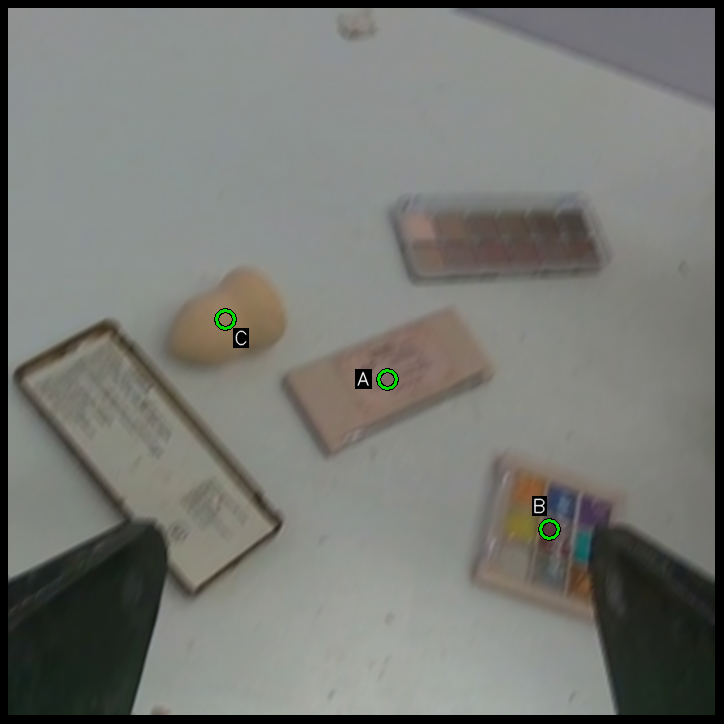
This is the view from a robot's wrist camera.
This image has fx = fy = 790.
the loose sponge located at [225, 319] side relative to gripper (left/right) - left
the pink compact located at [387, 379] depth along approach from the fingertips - 19.9 centimetres
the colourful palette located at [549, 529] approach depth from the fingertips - 14.1 centimetres
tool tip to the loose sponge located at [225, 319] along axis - 19.4 centimetres
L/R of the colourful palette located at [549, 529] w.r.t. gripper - right
